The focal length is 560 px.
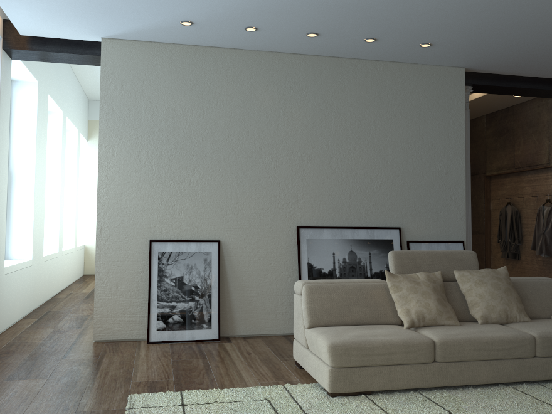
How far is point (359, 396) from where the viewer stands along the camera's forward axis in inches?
146

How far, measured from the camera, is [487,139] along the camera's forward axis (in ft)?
29.5

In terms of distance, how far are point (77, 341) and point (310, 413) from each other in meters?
3.00

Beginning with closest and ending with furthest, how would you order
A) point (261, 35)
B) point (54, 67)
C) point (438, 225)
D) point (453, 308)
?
point (453, 308) < point (261, 35) < point (438, 225) < point (54, 67)

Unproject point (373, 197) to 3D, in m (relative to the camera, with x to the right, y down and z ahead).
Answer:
(1.07, -0.11, 6.10)

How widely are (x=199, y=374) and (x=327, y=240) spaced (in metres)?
2.19

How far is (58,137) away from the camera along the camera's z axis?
30.5 feet

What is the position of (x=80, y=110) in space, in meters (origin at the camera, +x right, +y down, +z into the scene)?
(-3.98, -1.96, 11.39)

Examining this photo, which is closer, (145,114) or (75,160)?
(145,114)

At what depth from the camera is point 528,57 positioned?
5.97 meters

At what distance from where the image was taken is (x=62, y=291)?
951 cm

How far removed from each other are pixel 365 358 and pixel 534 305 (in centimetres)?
181

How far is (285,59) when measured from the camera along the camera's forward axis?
5936 millimetres

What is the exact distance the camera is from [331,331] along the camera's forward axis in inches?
157

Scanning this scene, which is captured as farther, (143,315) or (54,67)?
(54,67)

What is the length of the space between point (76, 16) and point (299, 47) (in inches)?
85.8

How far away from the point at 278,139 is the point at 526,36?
2.64m

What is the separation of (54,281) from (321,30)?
6.12 metres

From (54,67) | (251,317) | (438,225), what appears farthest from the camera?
(54,67)

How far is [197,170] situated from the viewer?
18.7 ft

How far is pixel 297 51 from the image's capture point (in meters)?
5.90

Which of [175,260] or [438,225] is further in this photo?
[438,225]

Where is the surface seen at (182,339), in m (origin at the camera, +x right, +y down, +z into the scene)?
(-0.90, 1.29, 5.45)
